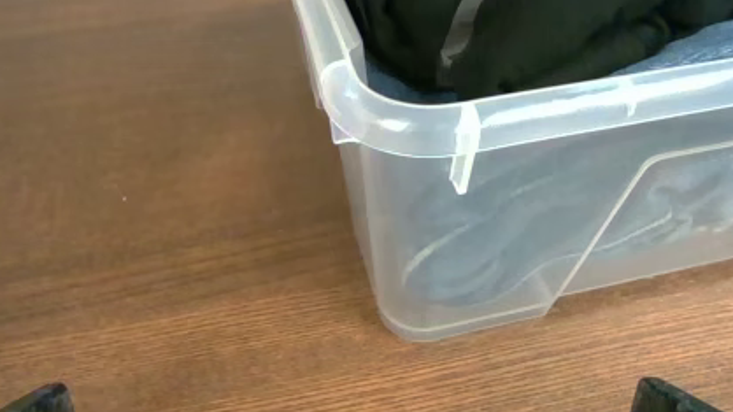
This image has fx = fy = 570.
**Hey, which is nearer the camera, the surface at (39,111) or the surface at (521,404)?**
the surface at (521,404)

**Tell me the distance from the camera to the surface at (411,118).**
140 mm

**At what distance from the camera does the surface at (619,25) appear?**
200 mm

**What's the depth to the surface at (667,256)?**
247 mm

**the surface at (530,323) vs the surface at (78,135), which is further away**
the surface at (78,135)

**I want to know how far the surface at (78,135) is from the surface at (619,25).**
305 mm

